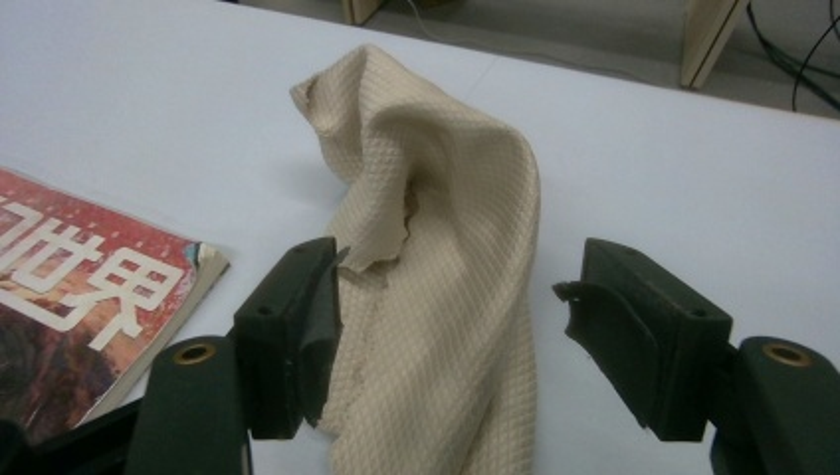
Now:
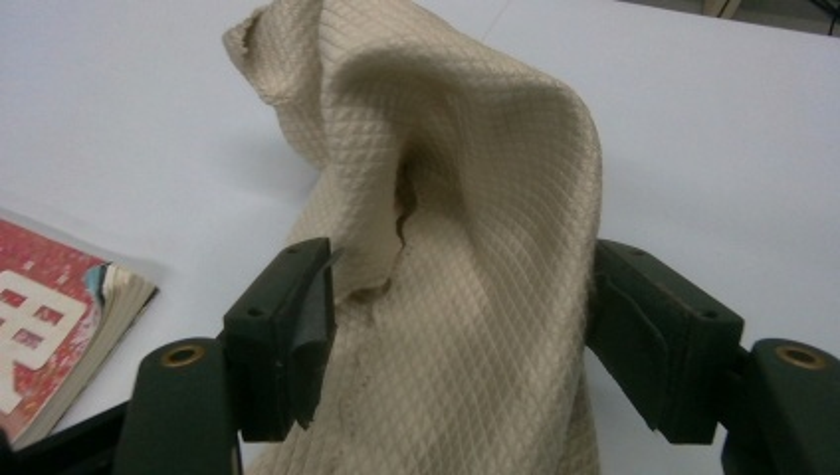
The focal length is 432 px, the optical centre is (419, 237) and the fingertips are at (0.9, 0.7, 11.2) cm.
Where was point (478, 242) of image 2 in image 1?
[461, 233]
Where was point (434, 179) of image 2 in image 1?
[431, 191]
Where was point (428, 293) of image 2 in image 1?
[425, 266]
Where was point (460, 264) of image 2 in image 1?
[448, 248]
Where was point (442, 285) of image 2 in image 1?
[435, 261]
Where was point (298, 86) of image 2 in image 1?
[340, 125]
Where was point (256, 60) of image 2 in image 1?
[313, 107]
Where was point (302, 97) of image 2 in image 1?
[341, 133]
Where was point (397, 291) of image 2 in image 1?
[403, 265]
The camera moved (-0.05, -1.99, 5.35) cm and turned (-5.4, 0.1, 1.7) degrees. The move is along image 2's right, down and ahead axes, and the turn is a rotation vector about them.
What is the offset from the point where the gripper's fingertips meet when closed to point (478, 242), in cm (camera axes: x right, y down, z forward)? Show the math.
In image 1: (461, 233)
Lens distortion: small
Without the rotation = (461, 233) rotated by (5.4, -0.1, -1.7) degrees = (460, 191)
Disparity in y = 191 - 242 = -51 px
Pixels from centre = 191 - 237 = -46 px
Depth = (focal length * move down - pixels from centre * move ahead) / disparity = (432 * (-1.99) - (-46) * 5.35) / (-51) = (-859.68 - (-246.1)) / (-51) = -613.58 / (-51) = 12.0 cm
Right of the camera = (x - centre x) * depth / focal length = (478 - 419) * 12.0 / 432 = 1.6 cm
Down from the camera = (y - centre y) * depth / focal length = (242 - 237) * 12.0 / 432 = 0.1 cm
From the fingertips = (right, down, depth) - fingertips = (1.6, 0.1, 12.0) - (0.9, 0.7, 11.2) = (0.7, -0.6, 0.8) cm
Between the fingers? maybe
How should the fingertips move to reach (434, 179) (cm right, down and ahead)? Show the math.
In image 1: (431, 191)
Lens distortion: small
Without the rotation = (431, 191) rotated by (5.4, -0.1, -1.7) degrees = (428, 149)
Disparity in y = 149 - 179 = -30 px
Pixels from centre = 149 - 237 = -88 px
Depth = (focal length * move down - pixels from centre * move ahead) / disparity = (432 * (-1.99) - (-88) * 5.35) / (-30) = (-859.68 - (-470.8)) / (-30) = -388.88 / (-30) = 13.0 cm
Right of the camera = (x - centre x) * depth / focal length = (434 - 419) * 13.0 / 432 = 0.5 cm
Down from the camera = (y - centre y) * depth / focal length = (179 - 237) * 13.0 / 432 = -1.7 cm
From the fingertips = (right, down, depth) - fingertips = (0.5, -1.7, 13.0) - (0.9, 0.7, 11.2) = (-0.4, -2.4, 1.8) cm
Between the fingers? no
